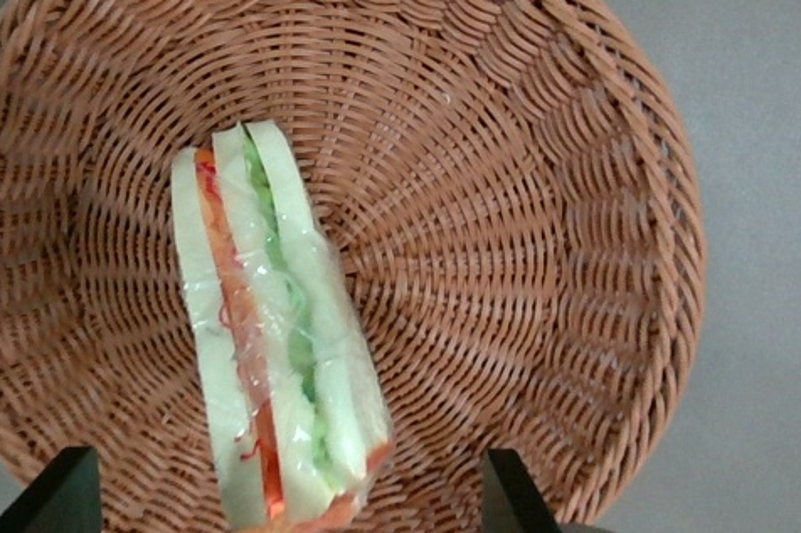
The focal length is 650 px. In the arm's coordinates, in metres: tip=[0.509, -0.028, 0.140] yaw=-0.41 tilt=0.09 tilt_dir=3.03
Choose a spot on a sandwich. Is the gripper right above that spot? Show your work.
Sandwich: at (276, 333)
Going straight down, the gripper lands at: (312, 403)
Offset right in the picture ≈ -0.013 m
Offset up in the picture ≈ 0.016 m
Picture right, in the arm's axes = (cos(yaw), sin(yaw)) = (cos(-0.41), sin(-0.41)) = (0.917, -0.399)
Picture up, in the arm's axes = (-sin(yaw), cos(yaw)) = (0.399, 0.917)
Move = offset right × picture right + offset up × picture up = -0.013 × (0.917, -0.399) + 0.016 × (0.399, 0.917) = (-0.006, 0.020) m
Target = tip + move = (0.509, -0.028) + (-0.006, 0.020) = (0.503, -0.008) m
Length of the move = √((-0.006)² + 0.020²) = 0.021 m
Lined up (within 0.02 m)? 0.021 ≥ 0.02, so no
